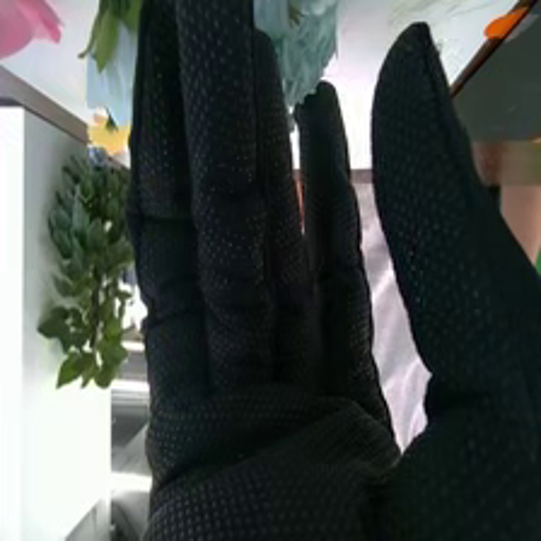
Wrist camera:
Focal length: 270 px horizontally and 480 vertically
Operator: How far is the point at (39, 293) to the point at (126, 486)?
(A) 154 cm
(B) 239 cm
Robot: A
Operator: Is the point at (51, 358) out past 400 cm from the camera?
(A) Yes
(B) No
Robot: B
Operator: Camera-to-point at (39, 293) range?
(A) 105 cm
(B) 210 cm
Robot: B
